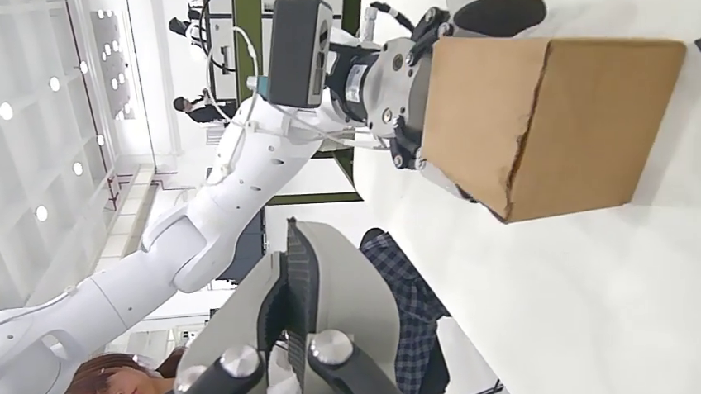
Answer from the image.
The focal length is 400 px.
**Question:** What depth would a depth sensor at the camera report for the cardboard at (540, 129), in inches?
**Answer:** About 6.6 in

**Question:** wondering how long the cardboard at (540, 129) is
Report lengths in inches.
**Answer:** About 4.6 in

